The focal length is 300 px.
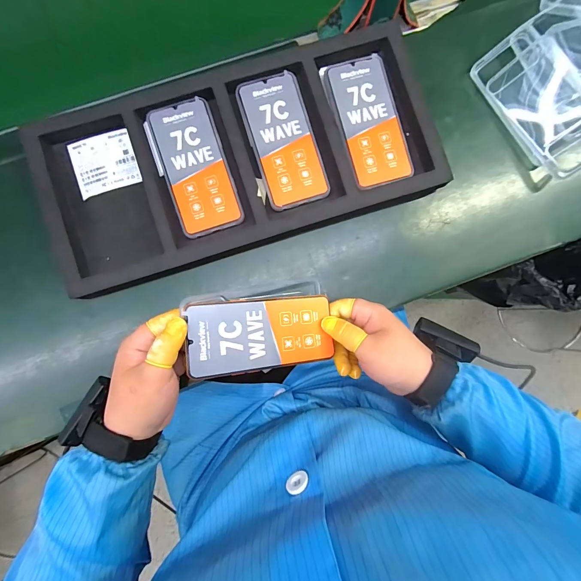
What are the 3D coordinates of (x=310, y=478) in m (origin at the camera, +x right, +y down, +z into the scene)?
(0.017, 0.155, 0.245)

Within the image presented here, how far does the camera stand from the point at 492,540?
17.1cm

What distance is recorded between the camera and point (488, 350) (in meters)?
1.16

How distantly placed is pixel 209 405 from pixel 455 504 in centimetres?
38.2

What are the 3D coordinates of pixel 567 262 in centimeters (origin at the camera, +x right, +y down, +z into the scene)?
(60.4, -6.1, 64.4)

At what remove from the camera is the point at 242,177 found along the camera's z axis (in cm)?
36.7

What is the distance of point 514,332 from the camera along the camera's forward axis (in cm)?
120.1

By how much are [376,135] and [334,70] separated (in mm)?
99

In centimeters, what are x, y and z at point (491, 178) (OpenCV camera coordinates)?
(27.7, -15.3, 40.6)

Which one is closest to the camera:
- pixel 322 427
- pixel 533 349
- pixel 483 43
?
pixel 322 427

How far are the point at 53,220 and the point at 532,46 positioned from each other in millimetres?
643

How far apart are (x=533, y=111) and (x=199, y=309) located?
523 mm

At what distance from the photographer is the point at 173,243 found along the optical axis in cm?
35.8

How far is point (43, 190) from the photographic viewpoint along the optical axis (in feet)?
1.17

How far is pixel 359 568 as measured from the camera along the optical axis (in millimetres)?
163

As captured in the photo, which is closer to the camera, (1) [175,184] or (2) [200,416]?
(1) [175,184]

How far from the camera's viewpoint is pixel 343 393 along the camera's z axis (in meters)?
0.41

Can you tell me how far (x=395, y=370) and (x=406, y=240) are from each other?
18.6 centimetres

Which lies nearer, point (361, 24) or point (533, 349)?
point (361, 24)

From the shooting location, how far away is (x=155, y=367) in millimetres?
272

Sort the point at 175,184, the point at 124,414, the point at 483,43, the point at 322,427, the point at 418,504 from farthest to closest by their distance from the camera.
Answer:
1. the point at 483,43
2. the point at 175,184
3. the point at 322,427
4. the point at 124,414
5. the point at 418,504

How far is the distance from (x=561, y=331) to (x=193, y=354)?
59.39 inches
